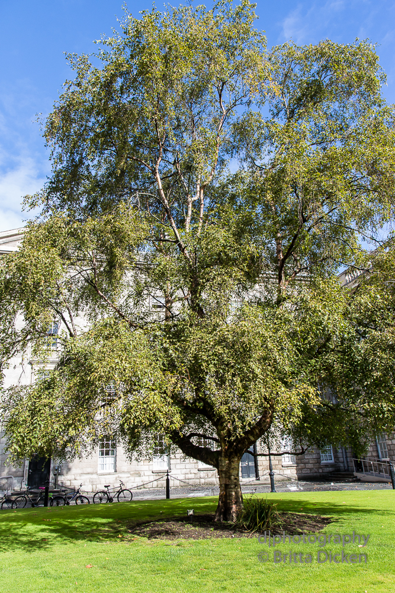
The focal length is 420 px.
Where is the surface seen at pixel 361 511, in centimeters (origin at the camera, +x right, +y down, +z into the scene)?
(460, 602, 1191)

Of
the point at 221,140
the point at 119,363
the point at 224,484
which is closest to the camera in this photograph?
the point at 119,363

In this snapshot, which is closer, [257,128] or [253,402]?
[253,402]

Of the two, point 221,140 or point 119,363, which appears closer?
point 119,363

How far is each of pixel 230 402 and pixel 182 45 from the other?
9260 mm

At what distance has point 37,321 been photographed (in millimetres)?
10156

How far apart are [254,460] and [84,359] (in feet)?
67.4

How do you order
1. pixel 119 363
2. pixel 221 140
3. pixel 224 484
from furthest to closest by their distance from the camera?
pixel 221 140
pixel 224 484
pixel 119 363

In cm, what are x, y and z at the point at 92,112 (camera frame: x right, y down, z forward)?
(-304, -530, 1223)

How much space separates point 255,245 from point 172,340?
340 cm

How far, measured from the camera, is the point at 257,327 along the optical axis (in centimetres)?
875

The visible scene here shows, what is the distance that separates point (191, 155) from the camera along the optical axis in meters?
12.3

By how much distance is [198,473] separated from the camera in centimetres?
2492

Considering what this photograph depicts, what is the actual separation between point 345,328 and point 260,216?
13.2ft

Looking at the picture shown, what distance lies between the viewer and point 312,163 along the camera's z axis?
10.4m

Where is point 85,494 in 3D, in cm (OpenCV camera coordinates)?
(-580, 1026, 2198)

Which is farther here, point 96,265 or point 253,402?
point 96,265

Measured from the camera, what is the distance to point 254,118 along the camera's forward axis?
13.6 m

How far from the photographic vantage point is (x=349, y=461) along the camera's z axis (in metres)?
27.5

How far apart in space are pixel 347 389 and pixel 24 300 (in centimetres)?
782

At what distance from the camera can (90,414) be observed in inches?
357

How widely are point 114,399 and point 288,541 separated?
179 inches

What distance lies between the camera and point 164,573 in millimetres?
6969
